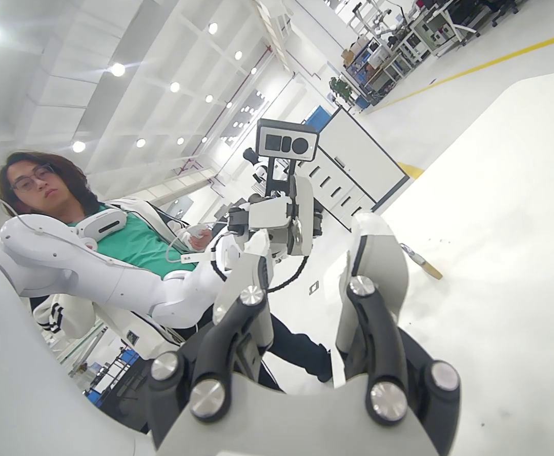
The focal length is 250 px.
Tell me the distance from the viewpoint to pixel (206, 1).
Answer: approx. 369.5 centimeters
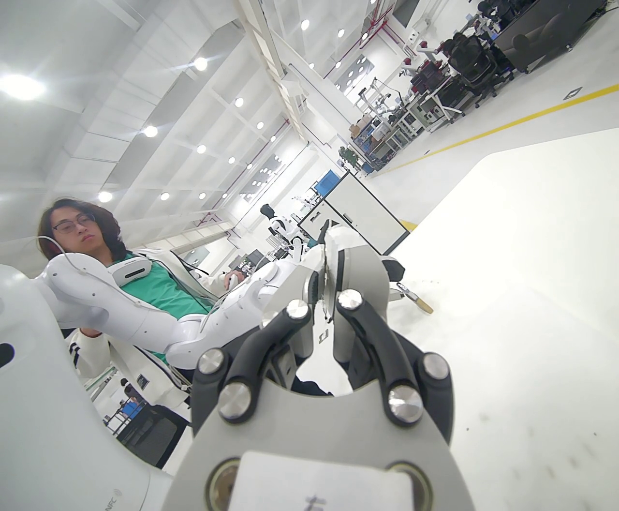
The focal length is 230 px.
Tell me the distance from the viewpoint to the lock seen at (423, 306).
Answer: approx. 37.7 centimeters
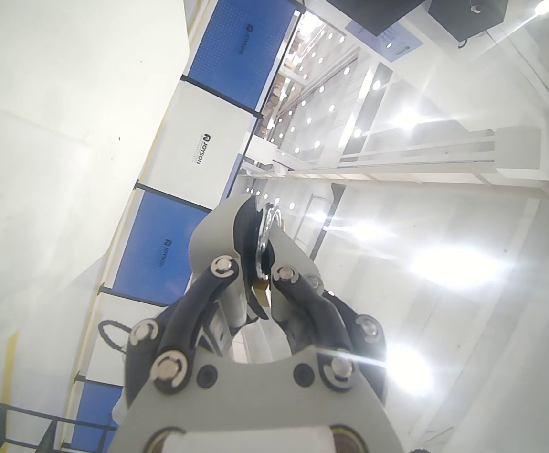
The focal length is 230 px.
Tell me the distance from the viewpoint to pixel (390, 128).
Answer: approx. 486.1 centimeters
